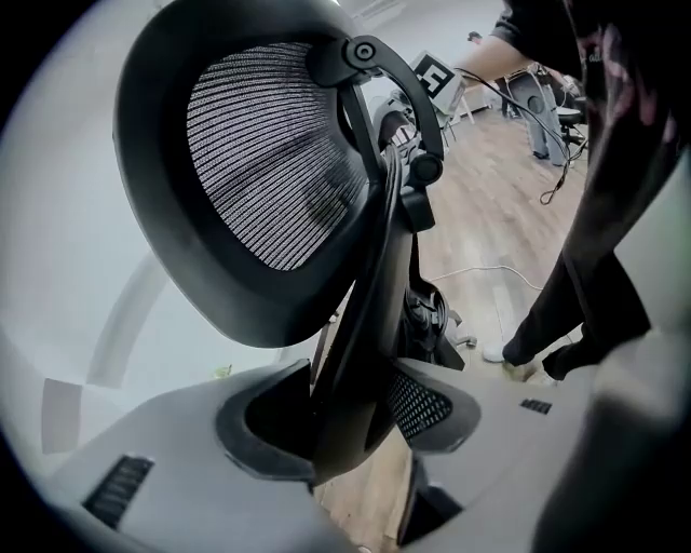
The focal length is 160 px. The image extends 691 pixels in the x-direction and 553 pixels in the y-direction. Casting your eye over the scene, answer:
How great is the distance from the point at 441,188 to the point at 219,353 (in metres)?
2.653

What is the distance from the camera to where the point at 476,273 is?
939 millimetres

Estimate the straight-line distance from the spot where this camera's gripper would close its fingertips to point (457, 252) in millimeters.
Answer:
1348

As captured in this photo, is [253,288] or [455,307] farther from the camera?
[455,307]

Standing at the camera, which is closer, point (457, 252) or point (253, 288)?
point (253, 288)

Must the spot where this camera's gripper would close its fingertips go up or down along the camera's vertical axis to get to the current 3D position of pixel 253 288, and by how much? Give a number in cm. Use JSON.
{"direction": "up", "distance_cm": 4.5}

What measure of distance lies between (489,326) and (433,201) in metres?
1.439

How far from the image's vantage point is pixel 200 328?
841 millimetres

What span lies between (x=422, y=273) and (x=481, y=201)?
36.29 inches

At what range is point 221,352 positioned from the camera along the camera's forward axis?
2.974 ft

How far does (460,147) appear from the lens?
1.825 m

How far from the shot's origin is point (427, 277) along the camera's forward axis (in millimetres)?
1204

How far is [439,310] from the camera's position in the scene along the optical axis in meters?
0.372

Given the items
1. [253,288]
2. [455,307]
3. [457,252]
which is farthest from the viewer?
[457,252]

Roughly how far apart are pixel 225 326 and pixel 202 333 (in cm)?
119.8

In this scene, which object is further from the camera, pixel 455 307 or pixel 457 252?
pixel 457 252

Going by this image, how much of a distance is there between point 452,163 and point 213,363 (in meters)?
3.300

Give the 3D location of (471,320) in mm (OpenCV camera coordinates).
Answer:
(753, 268, 827)

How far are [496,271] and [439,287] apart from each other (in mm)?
402

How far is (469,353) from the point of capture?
75.0 cm

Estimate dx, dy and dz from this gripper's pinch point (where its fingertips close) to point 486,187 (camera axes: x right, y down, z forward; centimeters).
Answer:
(137.9, -93.4, 109.2)

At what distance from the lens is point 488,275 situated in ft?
2.865

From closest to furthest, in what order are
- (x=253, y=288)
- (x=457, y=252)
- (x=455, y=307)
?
(x=253, y=288), (x=455, y=307), (x=457, y=252)

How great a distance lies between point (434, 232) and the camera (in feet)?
4.538

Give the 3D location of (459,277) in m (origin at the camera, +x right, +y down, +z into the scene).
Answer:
(0.798, 0.007, 1.020)

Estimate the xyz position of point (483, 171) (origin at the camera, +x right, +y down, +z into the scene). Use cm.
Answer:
(153.6, -118.2, 132.1)
